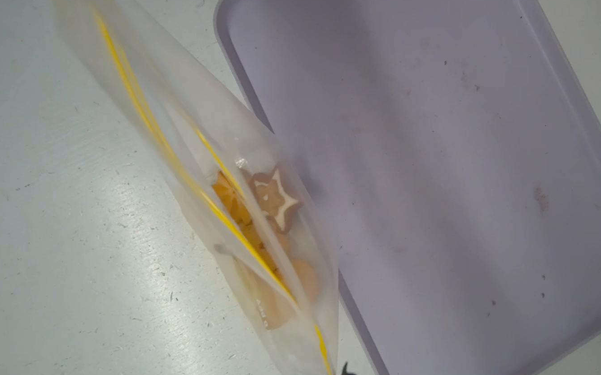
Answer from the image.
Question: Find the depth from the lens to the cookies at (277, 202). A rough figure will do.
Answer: Its depth is about 10 inches.

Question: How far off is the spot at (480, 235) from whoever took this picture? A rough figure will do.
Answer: Its depth is about 11 inches.

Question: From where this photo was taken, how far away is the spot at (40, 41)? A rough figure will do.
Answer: Roughly 11 inches.

